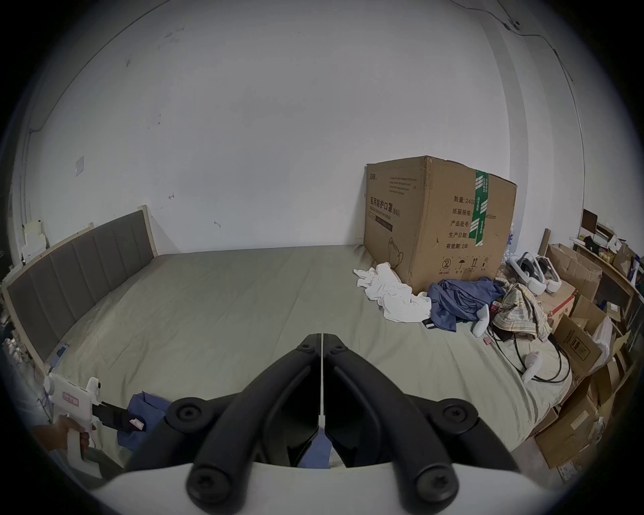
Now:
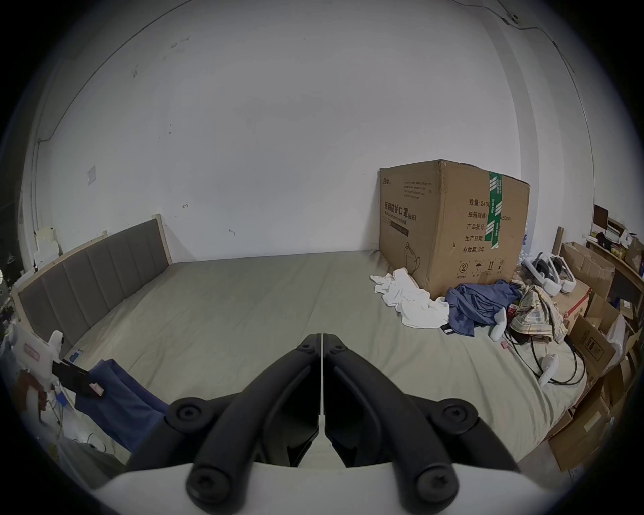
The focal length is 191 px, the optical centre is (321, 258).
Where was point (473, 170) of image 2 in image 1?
[458, 168]
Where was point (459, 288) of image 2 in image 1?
[441, 283]
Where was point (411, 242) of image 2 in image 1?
[394, 237]
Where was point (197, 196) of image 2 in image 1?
[183, 187]
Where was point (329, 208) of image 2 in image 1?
[315, 202]
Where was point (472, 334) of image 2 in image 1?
[454, 329]
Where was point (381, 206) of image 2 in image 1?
[367, 201]
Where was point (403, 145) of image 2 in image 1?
[391, 141]
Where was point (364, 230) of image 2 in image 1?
[349, 225]
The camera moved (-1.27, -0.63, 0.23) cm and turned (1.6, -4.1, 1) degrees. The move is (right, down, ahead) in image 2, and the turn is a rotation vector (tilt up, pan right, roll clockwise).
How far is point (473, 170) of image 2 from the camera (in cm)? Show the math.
Same point in image 1: (458, 168)
Lens distortion: too large to triangulate
Depth by eye ≈ 43.8 cm
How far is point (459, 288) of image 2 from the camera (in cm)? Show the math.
Same point in image 1: (441, 283)
Lens distortion: too large to triangulate
Depth by eye ≈ 57.6 cm
